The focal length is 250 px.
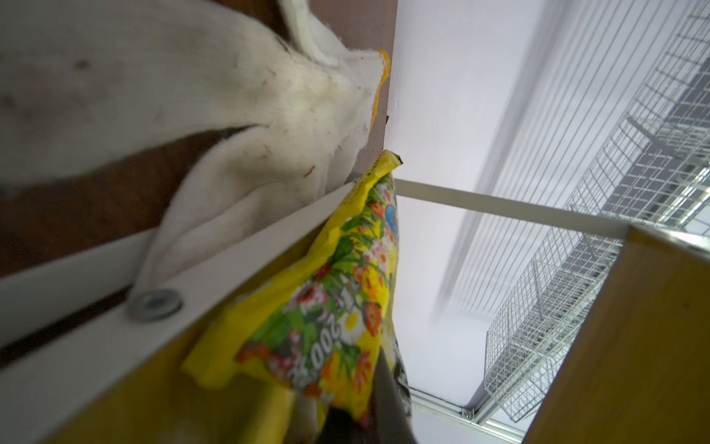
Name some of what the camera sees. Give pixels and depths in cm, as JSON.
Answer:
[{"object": "bag", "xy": [338, 277], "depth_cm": 7.3}]

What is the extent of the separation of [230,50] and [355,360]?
0.083m

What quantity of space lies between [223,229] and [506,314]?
0.605 m

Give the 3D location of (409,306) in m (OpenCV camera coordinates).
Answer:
(0.133, 0.215, 0.652)

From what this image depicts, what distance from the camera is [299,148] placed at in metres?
0.102

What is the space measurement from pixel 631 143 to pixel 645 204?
0.086m

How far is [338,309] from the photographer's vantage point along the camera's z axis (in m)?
0.067

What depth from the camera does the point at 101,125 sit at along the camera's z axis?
0.049 meters

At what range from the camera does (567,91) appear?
0.313 metres

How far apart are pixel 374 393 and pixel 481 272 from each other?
1.736 feet

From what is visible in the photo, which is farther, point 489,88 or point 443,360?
point 443,360

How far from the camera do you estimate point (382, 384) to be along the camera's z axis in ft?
0.228

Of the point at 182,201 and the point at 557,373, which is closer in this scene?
the point at 182,201

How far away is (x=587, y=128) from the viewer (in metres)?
0.334

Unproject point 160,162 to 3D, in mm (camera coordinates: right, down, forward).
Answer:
(-53, -14, 67)

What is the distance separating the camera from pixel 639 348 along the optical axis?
0.136m

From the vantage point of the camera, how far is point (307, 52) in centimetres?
9.1
